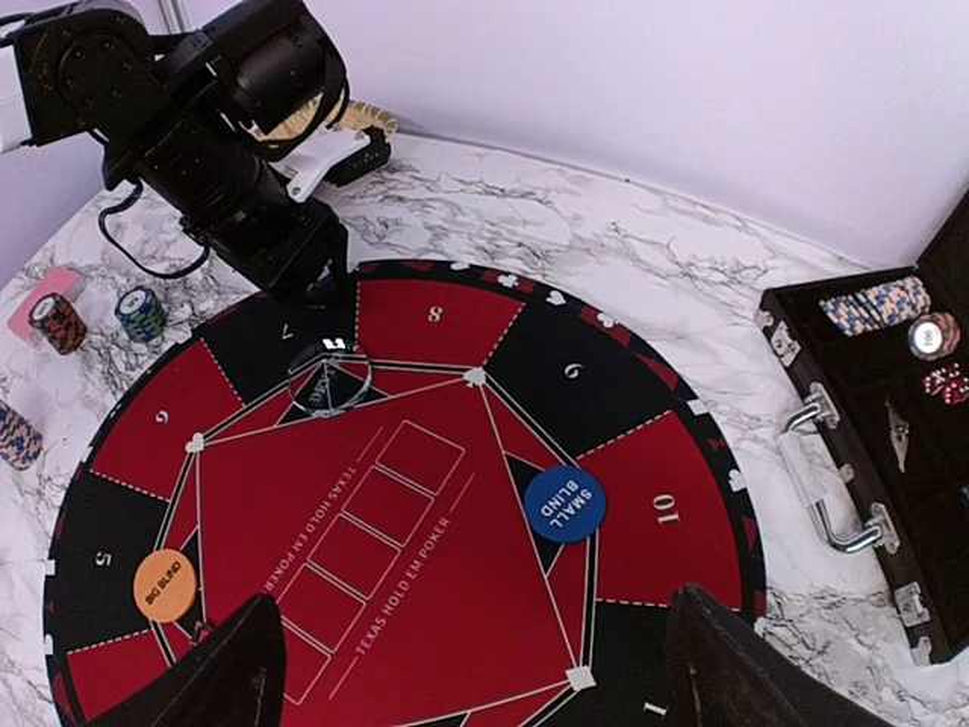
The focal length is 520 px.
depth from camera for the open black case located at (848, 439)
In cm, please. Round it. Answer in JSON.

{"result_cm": 28}

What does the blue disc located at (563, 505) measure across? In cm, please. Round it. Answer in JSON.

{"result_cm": 5}

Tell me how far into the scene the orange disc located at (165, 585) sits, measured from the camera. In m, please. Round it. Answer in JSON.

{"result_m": 0.27}

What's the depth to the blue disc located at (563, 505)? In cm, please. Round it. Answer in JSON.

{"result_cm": 30}

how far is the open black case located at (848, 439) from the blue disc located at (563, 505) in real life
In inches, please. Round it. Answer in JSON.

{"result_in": 8}

